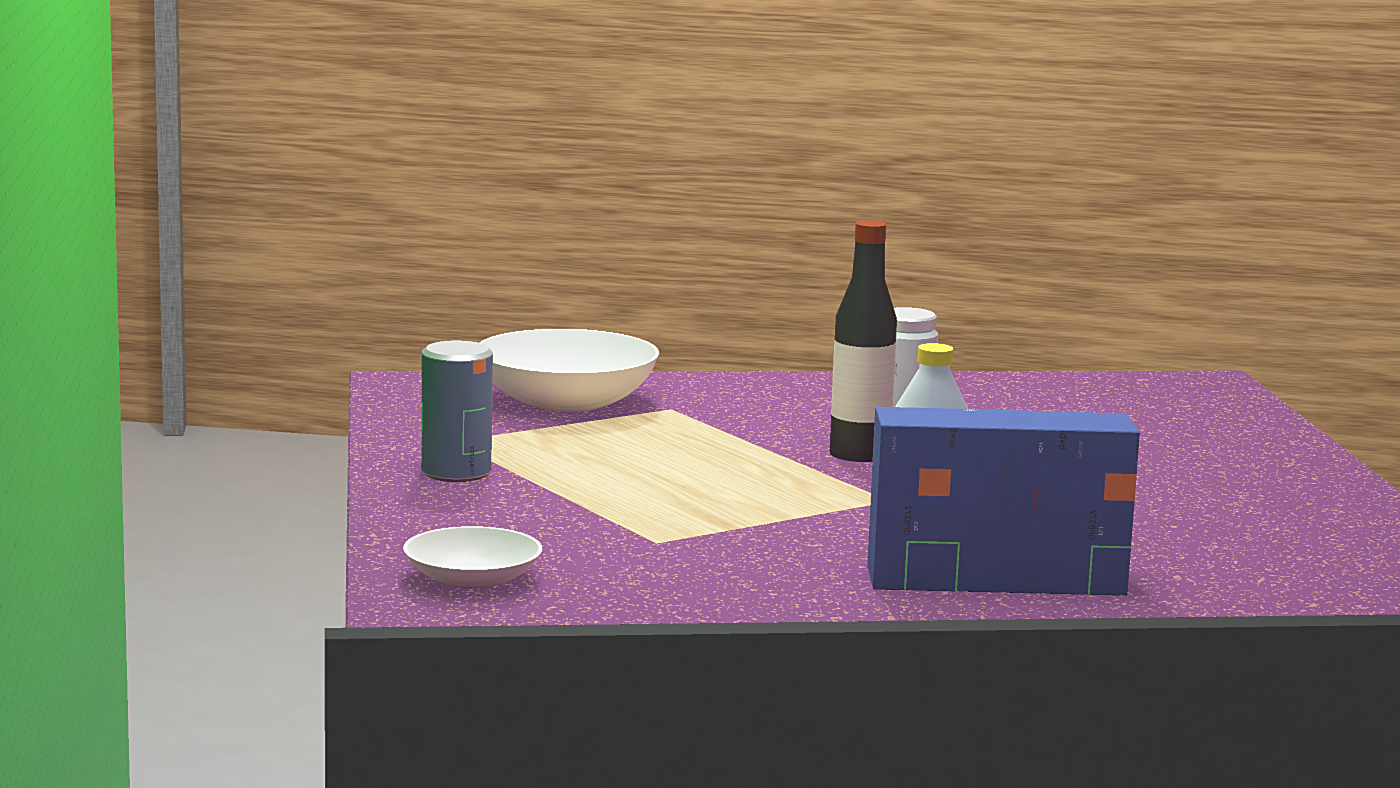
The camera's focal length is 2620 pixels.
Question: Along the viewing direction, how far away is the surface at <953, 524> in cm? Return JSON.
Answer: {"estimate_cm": 218}

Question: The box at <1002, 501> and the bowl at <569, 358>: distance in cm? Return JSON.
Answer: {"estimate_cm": 76}

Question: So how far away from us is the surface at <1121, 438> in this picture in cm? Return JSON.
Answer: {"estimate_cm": 216}

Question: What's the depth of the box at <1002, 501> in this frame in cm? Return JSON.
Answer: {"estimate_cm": 217}

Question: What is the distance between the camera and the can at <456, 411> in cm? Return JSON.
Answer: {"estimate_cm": 243}

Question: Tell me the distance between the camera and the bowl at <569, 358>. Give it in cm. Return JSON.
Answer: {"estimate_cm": 282}

